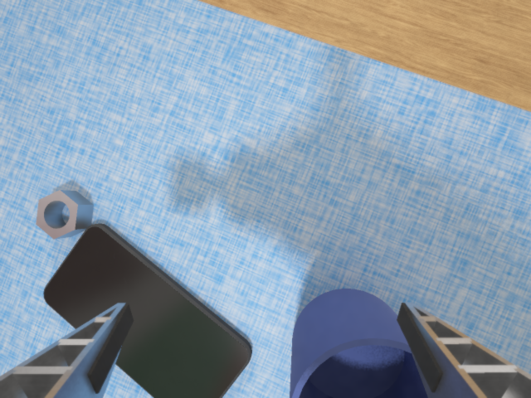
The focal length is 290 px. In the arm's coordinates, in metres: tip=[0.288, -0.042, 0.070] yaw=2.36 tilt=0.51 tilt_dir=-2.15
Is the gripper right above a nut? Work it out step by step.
Nut: pixel (54, 214)
Going straight down, the gripper lands at: (280, 262)
Gap right in the image ≈ -0.175 m
Gap up in the image ≈ 0.036 m
Image right, in the arm's axes = (cos(yaw), sin(yaw)) = (cos(2.36), sin(2.36)) = (-0.710, 0.704)
Image up, in the arm's axes = (-sin(yaw), cos(yaw)) = (-0.704, -0.710)
Move = gap right × image right + gap up × image up = -0.175 × (-0.710, 0.704) + 0.036 × (-0.704, -0.710) = (0.099, -0.149) m
Goal = tip + move = (0.288, -0.042) + (0.099, -0.149) = (0.387, -0.191) m
Distance to move = √(0.099² + (-0.149)²) = 0.179 m
Lined up (within 0.02 m)? 0.179 ≥ 0.02, so no
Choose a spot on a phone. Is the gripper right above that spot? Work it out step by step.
Phone: pixel (163, 314)
Going straight down, the gripper lands at: (280, 262)
Gap right in the image ≈ -0.086 m
Gap up in the image ≈ -0.038 m
Image right, in the arm's axes = (cos(yaw), sin(yaw)) = (cos(2.36), sin(2.36)) = (-0.710, 0.704)
Image up, in the arm's axes = (-sin(yaw), cos(yaw)) = (-0.704, -0.710)
Move = gap right × image right + gap up × image up = -0.086 × (-0.710, 0.704) + (-0.038) × (-0.704, -0.710) = (0.088, -0.034) m
Goal = tip + move = (0.288, -0.042) + (0.088, -0.034) = (0.376, -0.076) m
Distance to move = √(0.088² + (-0.034)²) = 0.094 m
Lined up (within 0.02 m)? 0.094 ≥ 0.02, so no
